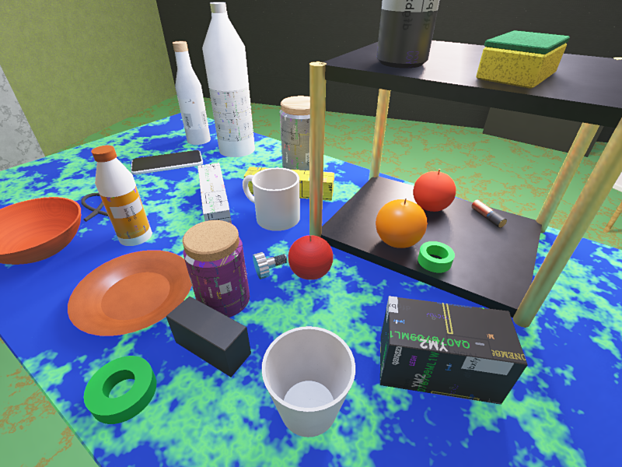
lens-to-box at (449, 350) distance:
34.4 centimetres
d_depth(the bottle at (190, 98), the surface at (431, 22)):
45.4 centimetres
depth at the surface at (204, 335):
38.6 centimetres
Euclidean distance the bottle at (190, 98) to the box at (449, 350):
78.9 centimetres
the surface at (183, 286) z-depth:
49.7 centimetres
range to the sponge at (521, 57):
34.3 centimetres
